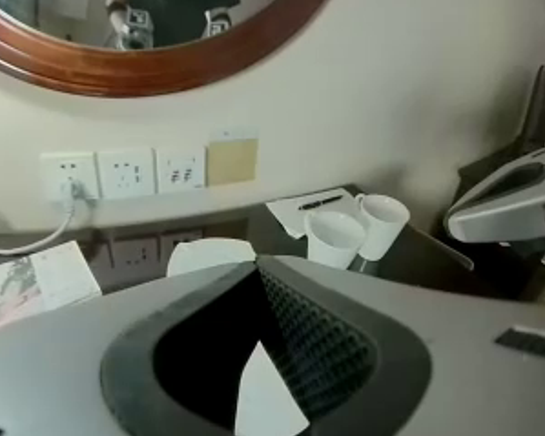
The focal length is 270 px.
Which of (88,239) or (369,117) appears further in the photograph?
(369,117)

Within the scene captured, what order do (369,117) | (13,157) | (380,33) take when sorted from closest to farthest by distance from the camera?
(13,157) < (380,33) < (369,117)

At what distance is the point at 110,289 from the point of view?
37.1cm

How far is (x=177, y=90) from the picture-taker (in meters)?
0.368

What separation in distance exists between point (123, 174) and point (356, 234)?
38.9 centimetres

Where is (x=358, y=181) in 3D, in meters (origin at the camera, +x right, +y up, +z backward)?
(0.233, 0.091, -0.735)

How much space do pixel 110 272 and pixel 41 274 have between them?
0.100 metres

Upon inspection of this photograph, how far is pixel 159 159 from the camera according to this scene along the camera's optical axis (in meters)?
0.441

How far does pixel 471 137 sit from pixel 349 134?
759 millimetres

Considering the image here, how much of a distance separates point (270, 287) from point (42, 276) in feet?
1.271

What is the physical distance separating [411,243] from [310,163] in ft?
0.886

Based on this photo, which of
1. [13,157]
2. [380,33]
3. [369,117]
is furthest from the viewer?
[369,117]

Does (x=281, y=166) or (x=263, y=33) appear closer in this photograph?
(x=263, y=33)

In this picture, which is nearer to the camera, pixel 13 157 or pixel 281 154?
pixel 13 157

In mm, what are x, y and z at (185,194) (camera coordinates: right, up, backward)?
(-164, 40, -509)

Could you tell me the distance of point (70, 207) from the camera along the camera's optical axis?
15.20 inches

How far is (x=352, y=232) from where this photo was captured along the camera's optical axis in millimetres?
435

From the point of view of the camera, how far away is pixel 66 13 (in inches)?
9.32

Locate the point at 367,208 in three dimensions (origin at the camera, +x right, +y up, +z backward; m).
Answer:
(0.165, 0.011, -0.482)

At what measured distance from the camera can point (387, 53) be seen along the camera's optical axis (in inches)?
21.21

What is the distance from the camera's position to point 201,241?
462 mm

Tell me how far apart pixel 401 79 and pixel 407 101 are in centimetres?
7.4

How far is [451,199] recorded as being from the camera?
1.179 m
